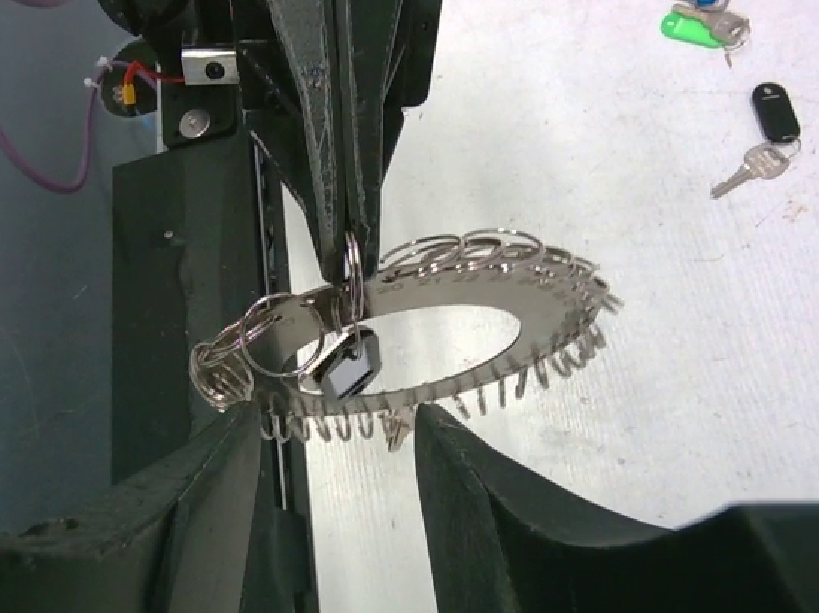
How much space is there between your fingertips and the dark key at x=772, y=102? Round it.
0.43 meters.
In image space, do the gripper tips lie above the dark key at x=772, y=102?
No.
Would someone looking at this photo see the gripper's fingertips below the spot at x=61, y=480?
No.
